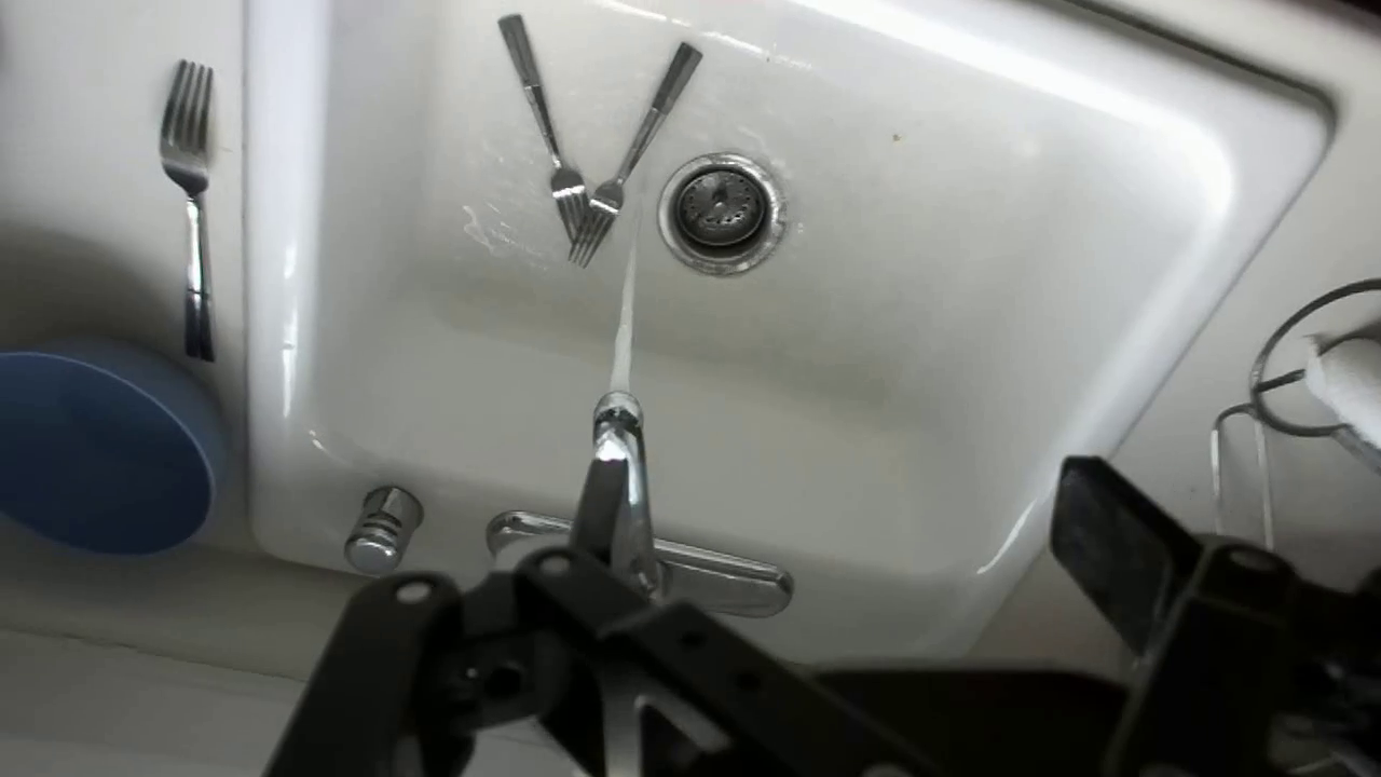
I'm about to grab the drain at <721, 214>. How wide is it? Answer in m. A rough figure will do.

About 0.11m.

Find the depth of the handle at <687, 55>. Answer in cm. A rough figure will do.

About 63cm.

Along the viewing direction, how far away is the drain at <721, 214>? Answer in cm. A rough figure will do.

About 71cm.

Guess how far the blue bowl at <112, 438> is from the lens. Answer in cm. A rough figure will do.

About 60cm.

